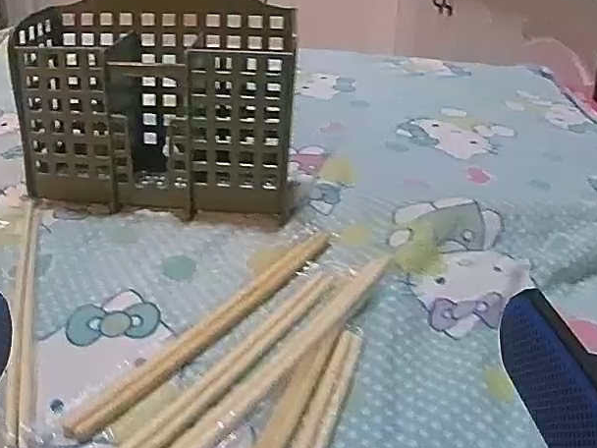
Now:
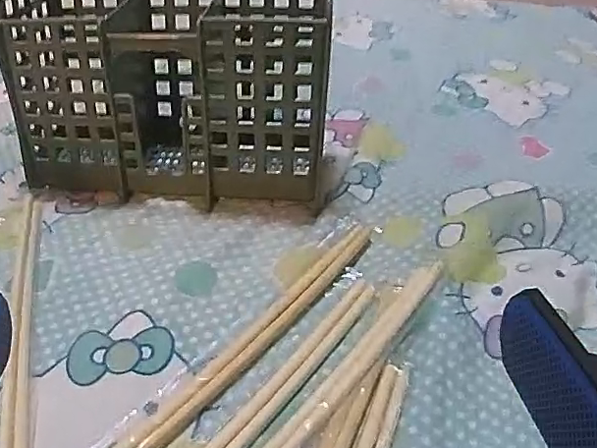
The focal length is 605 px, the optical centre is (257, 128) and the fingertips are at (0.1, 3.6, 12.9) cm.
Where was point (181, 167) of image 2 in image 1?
[164, 185]
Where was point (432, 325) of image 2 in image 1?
[382, 303]
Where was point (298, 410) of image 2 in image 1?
[266, 364]
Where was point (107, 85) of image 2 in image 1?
[105, 108]
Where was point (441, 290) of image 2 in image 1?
[389, 278]
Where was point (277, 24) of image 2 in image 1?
[252, 57]
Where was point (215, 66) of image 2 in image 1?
[199, 92]
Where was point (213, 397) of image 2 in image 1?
[193, 355]
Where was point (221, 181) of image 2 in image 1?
[200, 195]
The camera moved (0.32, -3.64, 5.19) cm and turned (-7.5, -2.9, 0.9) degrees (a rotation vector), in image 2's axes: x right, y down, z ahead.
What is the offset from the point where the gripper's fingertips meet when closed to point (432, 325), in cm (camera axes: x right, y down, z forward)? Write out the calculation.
Same point in image 1: (382, 303)
Lens distortion: significant, but it mostly cancels in the depth
Without the rotation = (382, 303) rotated by (7.5, 2.9, -0.9) degrees = (412, 219)
Shift in y = 219 - 325 = -106 px
Pixels from centre = 219 - 128 = 91 px
Depth = (focal length * move down - pixels from centre * move ahead) / shift = (605 * (-3.64) - 91 * 5.19) / (-106) = (-2202.2 - 472.29) / (-106) = -2674.49 / (-106) = 25.2 cm
Right of the camera ≈ 7.8 cm
Down from the camera ≈ 8.8 cm
Offset = (right, down, depth) - fingertips = (7.8, 8.8, 25.2) - (0.1, 3.6, 12.9) = (7.7, 5.2, 12.3) cm
If I closed now, would that point be between the fingertips? no
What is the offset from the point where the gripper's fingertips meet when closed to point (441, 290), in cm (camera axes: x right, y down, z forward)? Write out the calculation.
Same point in image 1: (389, 278)
Lens distortion: significant, but it mostly cancels in the depth
Without the rotation = (389, 278) rotated by (7.5, 2.9, -0.9) degrees = (420, 195)
Shift in y = 195 - 290 = -95 px
Pixels from centre = 195 - 128 = 67 px
Depth = (focal length * move down - pixels from centre * move ahead) / shift = (605 * (-3.64) - 67 * 5.19) / (-95) = (-2202.2 - 347.73) / (-95) = -2549.93 / (-95) = 26.8 cm
Right of the camera ≈ 8.6 cm
Down from the camera ≈ 7.6 cm
Offset = (right, down, depth) - fingertips = (8.6, 7.6, 26.8) - (0.1, 3.6, 12.9) = (8.5, 4.0, 13.9) cm
If I closed now, would that point be between the fingertips? no
